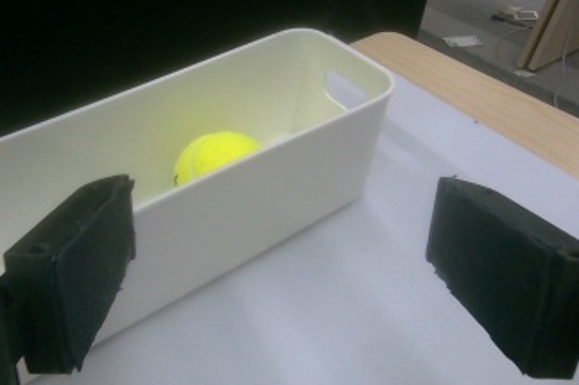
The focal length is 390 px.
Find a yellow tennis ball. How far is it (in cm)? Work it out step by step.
Position in the image: (216, 153)
Opposite edges: (174, 167), (250, 136)
Span in pixels = √((250 - 174)² + (167 - 136)²) = 82 px
Actual span ≈ 5.3 cm
Depth = focal length · actual span / span in pixels = 390 · 5.3 / 82 = 25.2 cm
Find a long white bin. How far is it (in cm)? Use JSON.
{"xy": [260, 212], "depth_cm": 21.9}
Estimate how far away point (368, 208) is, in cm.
27.6
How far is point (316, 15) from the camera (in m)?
1.32
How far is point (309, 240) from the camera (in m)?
0.26
